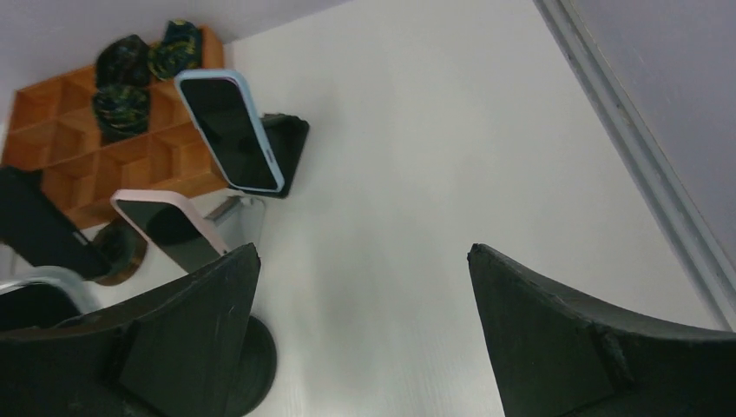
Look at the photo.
Is it false that the light-blue phone at pixel (227, 130) sits left of the photo's centre? No
A crop window starts centred on the image; to move it farther from the pink phone at pixel (166, 229), should it slide right or left? Right
